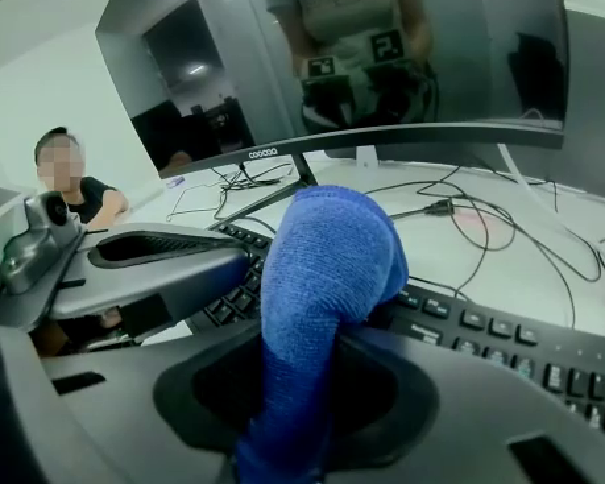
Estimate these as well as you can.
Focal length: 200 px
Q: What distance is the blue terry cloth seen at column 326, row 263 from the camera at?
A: about 8.5 cm
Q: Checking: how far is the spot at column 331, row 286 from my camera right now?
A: about 8.4 cm
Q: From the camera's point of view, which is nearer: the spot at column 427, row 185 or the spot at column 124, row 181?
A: the spot at column 427, row 185
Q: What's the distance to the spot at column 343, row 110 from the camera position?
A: about 17.5 cm
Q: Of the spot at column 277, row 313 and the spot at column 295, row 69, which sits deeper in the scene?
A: the spot at column 295, row 69
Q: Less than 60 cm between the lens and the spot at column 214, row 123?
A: yes
